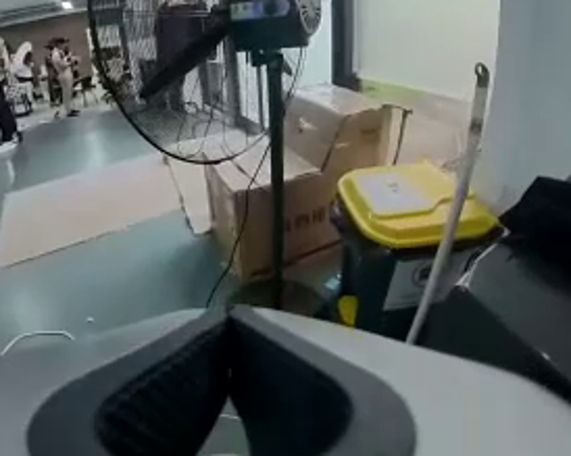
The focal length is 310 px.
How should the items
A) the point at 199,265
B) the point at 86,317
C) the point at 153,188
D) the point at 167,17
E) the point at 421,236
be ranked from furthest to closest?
the point at 153,188 > the point at 199,265 > the point at 86,317 > the point at 421,236 > the point at 167,17

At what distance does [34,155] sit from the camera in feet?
7.938

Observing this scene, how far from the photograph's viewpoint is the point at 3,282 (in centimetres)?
117.7

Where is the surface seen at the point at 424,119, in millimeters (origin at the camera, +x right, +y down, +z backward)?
(558, -404, -1171)

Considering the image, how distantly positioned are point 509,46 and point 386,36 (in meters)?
0.713

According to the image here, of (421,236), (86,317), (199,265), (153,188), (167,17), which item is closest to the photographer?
(167,17)

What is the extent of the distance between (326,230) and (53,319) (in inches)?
46.83

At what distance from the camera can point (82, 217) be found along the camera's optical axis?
5.411 ft

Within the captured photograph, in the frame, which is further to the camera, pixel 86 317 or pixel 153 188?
pixel 153 188

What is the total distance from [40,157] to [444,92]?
319.2cm

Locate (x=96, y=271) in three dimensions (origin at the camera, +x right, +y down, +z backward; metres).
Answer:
(-0.860, 0.235, -1.320)

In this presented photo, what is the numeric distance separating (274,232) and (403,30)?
0.997 m

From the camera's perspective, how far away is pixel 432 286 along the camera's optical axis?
2.380ft

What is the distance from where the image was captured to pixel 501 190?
2.636 feet

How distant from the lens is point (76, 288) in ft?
4.025

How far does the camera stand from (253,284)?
1287 mm

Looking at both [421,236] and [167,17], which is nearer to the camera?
[167,17]

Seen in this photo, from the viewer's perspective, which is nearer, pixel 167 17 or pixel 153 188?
pixel 167 17

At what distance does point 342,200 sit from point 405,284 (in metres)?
0.290

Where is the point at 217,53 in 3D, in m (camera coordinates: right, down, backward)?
(-0.147, -0.396, -0.631)

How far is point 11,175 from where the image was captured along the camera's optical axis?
2.067m

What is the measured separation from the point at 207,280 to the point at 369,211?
79.4cm

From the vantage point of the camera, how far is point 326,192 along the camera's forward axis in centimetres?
123.7
